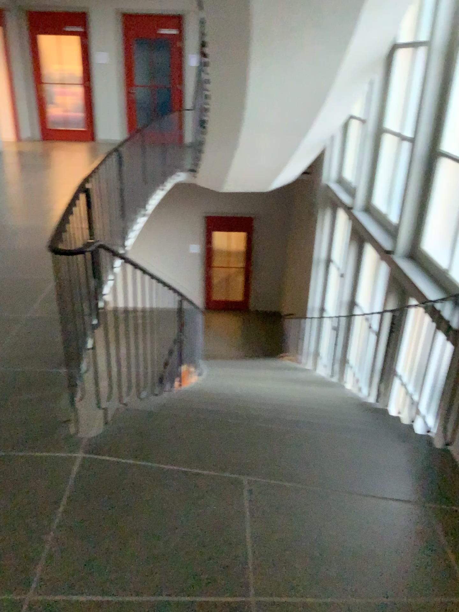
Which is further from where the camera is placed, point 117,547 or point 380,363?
point 380,363

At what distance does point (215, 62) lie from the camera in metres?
4.61

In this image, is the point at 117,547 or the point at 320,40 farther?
the point at 320,40

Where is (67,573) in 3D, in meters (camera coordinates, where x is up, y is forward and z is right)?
(-0.92, 1.72, -0.54)

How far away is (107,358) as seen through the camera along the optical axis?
111 inches

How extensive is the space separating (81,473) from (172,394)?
1.04 m

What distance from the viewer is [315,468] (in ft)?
7.27

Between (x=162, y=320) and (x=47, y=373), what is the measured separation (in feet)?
2.54

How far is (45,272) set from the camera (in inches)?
167

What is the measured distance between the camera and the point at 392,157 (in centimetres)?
483

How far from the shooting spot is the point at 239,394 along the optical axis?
11.8 ft

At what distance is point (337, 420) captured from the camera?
9.63ft

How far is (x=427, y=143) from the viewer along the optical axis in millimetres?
4312

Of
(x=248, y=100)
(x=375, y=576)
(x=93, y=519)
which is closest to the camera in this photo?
(x=375, y=576)

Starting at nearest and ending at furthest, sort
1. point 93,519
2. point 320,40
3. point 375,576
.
1. point 375,576
2. point 93,519
3. point 320,40

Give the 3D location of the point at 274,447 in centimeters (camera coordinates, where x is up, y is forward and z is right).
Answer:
(-68, 234, 21)

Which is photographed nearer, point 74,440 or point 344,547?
point 344,547

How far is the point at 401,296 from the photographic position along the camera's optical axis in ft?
15.5

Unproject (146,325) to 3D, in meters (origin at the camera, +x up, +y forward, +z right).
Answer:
(-0.15, 3.02, -0.49)

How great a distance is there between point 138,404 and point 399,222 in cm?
306

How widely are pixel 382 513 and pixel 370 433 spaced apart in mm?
666

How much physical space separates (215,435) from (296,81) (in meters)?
3.45

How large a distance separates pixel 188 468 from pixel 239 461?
22 cm
